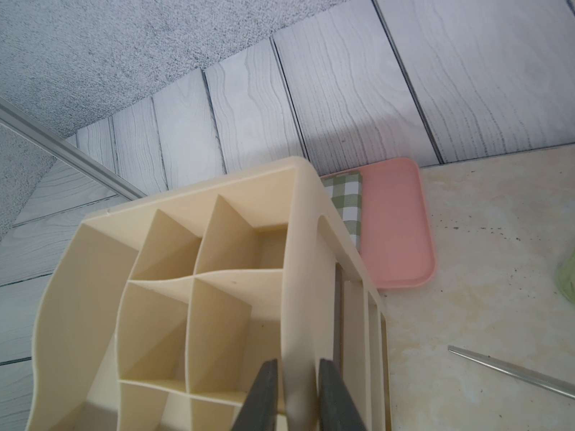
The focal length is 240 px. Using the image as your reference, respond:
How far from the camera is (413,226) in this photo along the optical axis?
0.355m

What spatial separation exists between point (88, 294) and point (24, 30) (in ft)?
1.308

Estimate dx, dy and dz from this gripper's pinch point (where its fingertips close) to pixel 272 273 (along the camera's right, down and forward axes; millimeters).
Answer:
(-13, -29, 23)

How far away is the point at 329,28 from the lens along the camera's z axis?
29.9 cm

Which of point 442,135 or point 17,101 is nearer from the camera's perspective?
point 442,135

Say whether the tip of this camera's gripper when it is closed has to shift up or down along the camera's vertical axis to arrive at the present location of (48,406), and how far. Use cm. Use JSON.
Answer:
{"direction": "down", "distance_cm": 7.2}

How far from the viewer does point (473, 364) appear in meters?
0.253

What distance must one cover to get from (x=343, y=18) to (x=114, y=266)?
342 mm

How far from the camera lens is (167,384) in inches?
5.64

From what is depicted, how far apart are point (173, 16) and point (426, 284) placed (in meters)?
0.461

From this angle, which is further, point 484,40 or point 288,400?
point 484,40

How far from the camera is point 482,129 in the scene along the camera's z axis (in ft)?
1.088

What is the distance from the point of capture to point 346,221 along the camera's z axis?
39.5 cm

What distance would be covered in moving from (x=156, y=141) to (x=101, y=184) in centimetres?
22.8

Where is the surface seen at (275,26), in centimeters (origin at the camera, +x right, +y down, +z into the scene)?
(-1.3, -21.8, 31.2)

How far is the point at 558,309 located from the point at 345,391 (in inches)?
12.93

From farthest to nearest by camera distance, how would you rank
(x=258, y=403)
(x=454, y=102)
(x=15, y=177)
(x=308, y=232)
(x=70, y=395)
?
(x=15, y=177) > (x=454, y=102) > (x=70, y=395) > (x=308, y=232) > (x=258, y=403)

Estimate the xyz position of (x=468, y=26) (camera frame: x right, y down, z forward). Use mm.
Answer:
(199, -193, 263)

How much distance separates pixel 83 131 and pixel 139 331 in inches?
21.76

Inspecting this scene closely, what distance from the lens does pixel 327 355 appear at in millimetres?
121

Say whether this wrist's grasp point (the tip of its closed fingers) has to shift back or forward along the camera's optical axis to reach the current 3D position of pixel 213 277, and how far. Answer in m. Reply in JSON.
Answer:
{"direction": "forward", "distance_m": 0.041}

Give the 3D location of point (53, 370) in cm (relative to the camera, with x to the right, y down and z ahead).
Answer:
(-17.1, 10.6, 18.2)

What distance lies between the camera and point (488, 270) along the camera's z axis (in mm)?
288

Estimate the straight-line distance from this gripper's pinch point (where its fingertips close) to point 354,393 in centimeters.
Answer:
8.2

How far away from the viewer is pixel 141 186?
630mm

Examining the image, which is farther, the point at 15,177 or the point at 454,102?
the point at 15,177

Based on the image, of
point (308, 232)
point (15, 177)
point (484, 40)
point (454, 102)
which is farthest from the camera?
point (15, 177)
